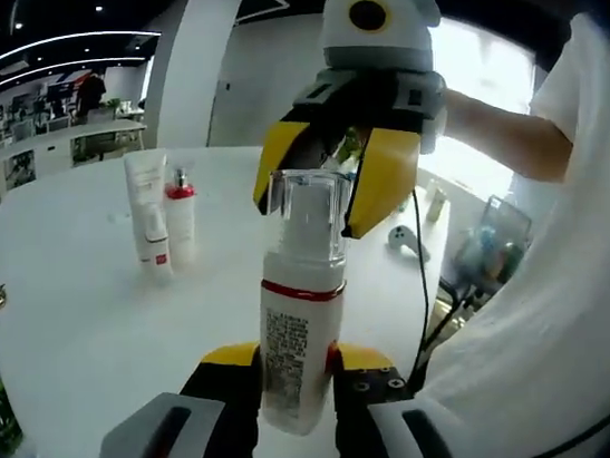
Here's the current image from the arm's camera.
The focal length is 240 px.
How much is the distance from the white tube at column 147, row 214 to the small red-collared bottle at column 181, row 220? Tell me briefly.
~5.8 cm
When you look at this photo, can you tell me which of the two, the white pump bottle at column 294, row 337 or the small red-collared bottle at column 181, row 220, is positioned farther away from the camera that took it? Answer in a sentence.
The small red-collared bottle is farther.
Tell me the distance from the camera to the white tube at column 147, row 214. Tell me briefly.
24.9 cm.
